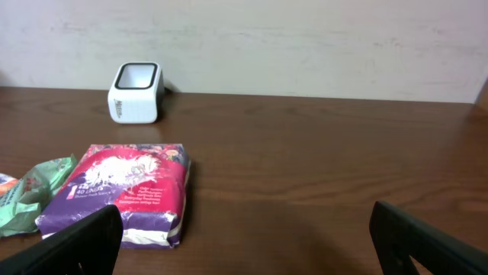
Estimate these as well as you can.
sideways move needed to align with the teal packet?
left: 8.8 inches
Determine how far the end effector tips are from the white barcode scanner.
16.6 inches
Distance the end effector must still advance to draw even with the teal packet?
5.0 inches
